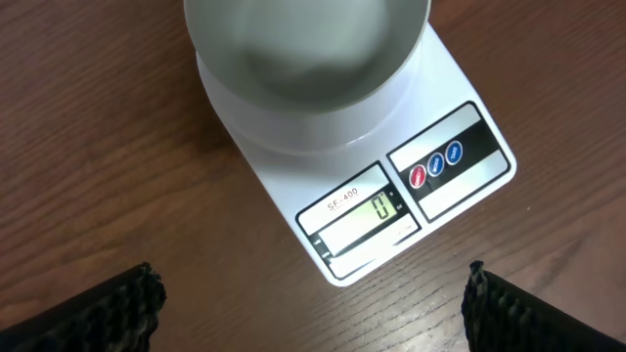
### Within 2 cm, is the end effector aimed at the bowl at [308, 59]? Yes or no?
no

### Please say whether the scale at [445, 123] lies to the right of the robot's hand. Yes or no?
yes

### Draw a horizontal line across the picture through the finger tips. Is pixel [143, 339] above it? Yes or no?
no

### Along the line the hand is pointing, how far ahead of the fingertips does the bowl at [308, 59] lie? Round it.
approx. 14 cm

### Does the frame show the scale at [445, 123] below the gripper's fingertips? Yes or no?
no

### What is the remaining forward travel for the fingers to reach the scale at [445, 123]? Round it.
approx. 13 cm

